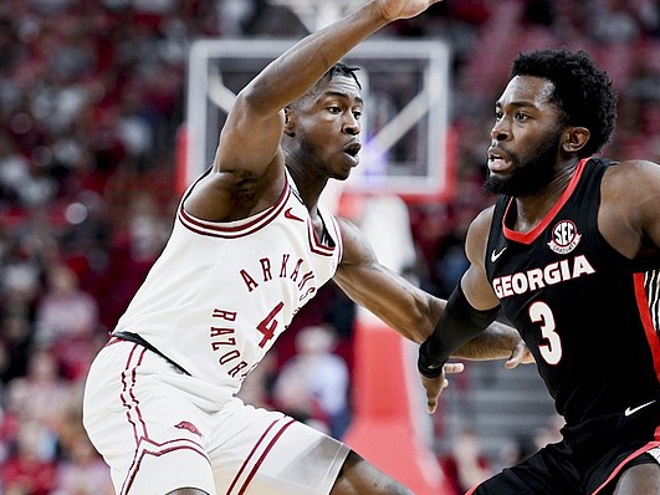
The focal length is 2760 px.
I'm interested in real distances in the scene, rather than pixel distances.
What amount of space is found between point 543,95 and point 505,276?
69 cm

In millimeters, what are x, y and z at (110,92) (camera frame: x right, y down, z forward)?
(-3125, -2198, 39186)

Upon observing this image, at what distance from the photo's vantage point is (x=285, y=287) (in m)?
10.7

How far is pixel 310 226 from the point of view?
35.6 ft

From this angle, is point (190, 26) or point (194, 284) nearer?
point (194, 284)

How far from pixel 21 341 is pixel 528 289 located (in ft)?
65.5

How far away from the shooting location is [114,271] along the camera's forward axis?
32193 millimetres

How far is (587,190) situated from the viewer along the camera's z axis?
9.84m

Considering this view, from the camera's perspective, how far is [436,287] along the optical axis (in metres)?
29.5

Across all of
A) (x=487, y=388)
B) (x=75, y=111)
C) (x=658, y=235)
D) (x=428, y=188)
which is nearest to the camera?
(x=658, y=235)

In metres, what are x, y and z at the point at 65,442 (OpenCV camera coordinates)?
(-2.46, 1.81, 25.63)

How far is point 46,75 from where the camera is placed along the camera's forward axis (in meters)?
39.6

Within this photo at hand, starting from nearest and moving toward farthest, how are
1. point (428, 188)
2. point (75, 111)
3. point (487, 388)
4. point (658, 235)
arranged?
point (658, 235)
point (428, 188)
point (487, 388)
point (75, 111)

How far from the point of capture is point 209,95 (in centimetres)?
2581

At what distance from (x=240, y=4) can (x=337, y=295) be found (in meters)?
11.0

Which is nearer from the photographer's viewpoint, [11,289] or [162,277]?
[162,277]

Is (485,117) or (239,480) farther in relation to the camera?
(485,117)

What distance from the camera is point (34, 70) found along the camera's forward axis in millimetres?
40366

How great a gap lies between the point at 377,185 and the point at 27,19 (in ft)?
58.4

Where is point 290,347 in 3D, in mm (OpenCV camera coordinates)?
(-432, 1086, 29924)

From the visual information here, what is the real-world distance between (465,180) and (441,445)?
5.53 metres

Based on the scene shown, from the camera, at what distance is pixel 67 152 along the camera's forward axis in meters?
37.1

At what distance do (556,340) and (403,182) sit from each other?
50.3 ft
